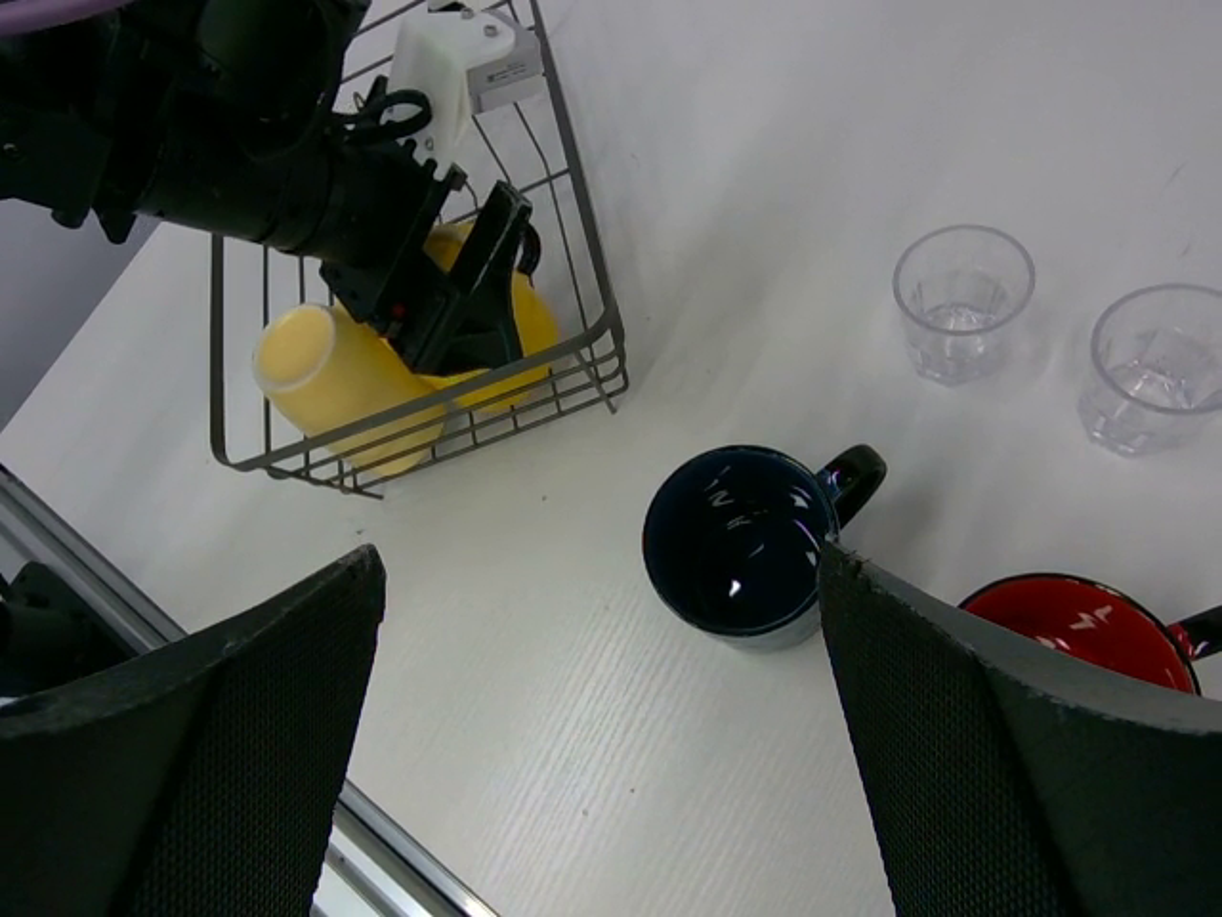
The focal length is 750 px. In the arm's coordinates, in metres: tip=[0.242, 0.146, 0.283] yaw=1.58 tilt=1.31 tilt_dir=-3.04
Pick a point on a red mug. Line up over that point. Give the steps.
Red mug: at (1075, 616)
Where the gripper would land: (773, 708)
Gap right in the picture ≈ 0.132 m
Gap up in the picture ≈ 0.024 m
Picture right, in the arm's axes = (cos(yaw), sin(yaw)) = (cos(1.58), sin(1.58)) = (-0.009, 1.000)
Picture up, in the arm's axes = (-sin(yaw), cos(yaw)) = (-1.000, -0.009)
Move = gap right × picture right + gap up × picture up = 0.132 × (-0.009, 1.000) + 0.024 × (-1.000, -0.009) = (-0.025, 0.132) m
New position = tip + move = (0.242, 0.146) + (-0.025, 0.132) = (0.217, 0.278) m
Distance to move = √((-0.025)² + 0.132²) = 0.134 m
Lined up before the move (within 0.02 m)? 0.134 ≥ 0.02, so no
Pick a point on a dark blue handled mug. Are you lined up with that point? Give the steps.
Dark blue handled mug: at (739, 524)
Where the gripper would land: (773, 708)
Gap right in the picture ≈ -0.006 m
Gap up in the picture ≈ 0.092 m
Picture right, in the arm's axes = (cos(yaw), sin(yaw)) = (cos(1.58), sin(1.58)) = (-0.009, 1.000)
Picture up, in the arm's axes = (-sin(yaw), cos(yaw)) = (-1.000, -0.009)
Move = gap right × picture right + gap up × picture up = -0.006 × (-0.009, 1.000) + 0.092 × (-1.000, -0.009) = (-0.092, -0.007) m
New position = tip + move = (0.242, 0.146) + (-0.092, -0.007) = (0.150, 0.139) m
Distance to move = √((-0.092)² + (-0.007)²) = 0.092 m
Lined up (within 0.02 m)? 0.092 ≥ 0.02, so no
